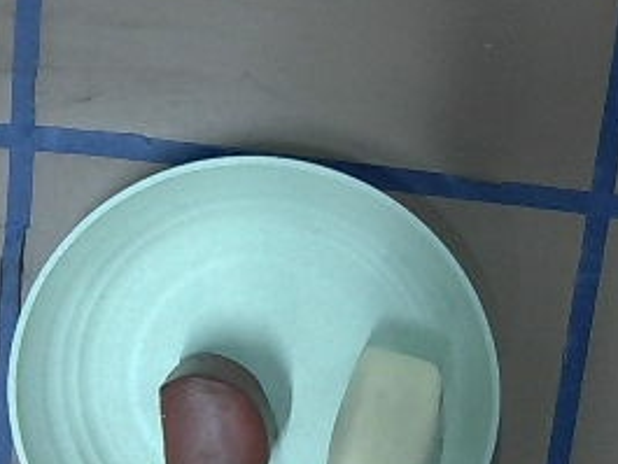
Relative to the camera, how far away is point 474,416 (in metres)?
0.45

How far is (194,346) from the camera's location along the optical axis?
46.4 centimetres

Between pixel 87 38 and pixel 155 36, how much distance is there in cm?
2.7

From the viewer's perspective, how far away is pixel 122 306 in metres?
0.46

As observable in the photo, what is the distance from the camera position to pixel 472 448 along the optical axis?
17.69 inches

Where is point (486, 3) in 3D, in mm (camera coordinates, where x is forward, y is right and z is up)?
(436, 72, 93)

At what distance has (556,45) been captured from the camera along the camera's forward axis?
438 millimetres

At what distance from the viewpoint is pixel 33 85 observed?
45.0 centimetres

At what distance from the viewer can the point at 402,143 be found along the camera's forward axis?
448 millimetres

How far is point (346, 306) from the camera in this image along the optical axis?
459mm

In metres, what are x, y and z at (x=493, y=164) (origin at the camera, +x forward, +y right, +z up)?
(0.448, 0.077, 0.028)

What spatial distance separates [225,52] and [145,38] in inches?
1.28

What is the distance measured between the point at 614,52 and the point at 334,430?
0.20m

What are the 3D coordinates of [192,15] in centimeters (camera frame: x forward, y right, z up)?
(44.2, -4.7, 8.8)

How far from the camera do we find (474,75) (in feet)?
1.45

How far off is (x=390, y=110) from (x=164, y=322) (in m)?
0.13

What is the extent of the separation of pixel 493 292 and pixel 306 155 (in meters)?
0.10

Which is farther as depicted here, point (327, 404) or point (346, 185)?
point (327, 404)

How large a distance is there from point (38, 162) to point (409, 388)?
0.588ft

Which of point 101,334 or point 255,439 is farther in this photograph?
point 101,334
